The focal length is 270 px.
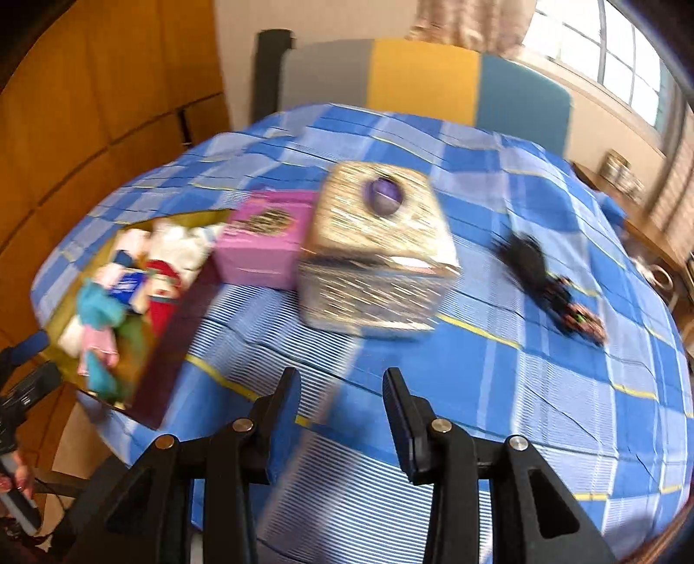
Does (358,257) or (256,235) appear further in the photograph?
(256,235)

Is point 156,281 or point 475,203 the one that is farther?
point 475,203

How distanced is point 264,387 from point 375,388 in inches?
3.82

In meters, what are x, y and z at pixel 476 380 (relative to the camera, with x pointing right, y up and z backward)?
(0.130, -0.074, -0.225)

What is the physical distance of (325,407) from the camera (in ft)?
0.679

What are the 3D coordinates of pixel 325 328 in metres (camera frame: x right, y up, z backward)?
(-0.014, -0.023, -0.247)

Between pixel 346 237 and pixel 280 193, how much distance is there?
18.1 cm

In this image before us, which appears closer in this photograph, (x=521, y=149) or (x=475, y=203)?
(x=475, y=203)

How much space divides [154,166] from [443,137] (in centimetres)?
117.9

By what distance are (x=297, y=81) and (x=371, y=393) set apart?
3.695 feet

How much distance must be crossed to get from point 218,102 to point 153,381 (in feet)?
5.106

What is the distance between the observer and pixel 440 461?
64 mm

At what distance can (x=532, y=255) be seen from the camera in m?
0.289

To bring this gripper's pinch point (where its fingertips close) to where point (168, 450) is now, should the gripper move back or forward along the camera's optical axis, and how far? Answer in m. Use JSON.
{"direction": "back", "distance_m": 0.071}

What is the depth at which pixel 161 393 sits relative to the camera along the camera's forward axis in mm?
191

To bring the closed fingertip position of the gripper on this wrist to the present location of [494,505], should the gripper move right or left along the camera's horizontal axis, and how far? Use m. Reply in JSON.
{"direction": "right", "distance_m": 0.044}

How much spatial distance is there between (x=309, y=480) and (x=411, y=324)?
15.3cm

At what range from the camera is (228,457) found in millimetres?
60

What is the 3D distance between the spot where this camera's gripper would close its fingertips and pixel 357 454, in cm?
9.7

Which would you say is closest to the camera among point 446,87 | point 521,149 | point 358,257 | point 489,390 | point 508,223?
point 358,257

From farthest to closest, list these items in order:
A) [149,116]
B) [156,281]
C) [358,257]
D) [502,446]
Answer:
[149,116]
[156,281]
[358,257]
[502,446]

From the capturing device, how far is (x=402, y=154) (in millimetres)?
554

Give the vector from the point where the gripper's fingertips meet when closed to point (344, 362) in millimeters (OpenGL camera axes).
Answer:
(2, -17, -106)

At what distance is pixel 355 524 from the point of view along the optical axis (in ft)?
0.479

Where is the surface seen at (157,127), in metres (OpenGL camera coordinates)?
(-0.824, 0.787, -0.783)

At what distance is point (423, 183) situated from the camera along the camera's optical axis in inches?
9.63

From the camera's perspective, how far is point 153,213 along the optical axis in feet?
1.476
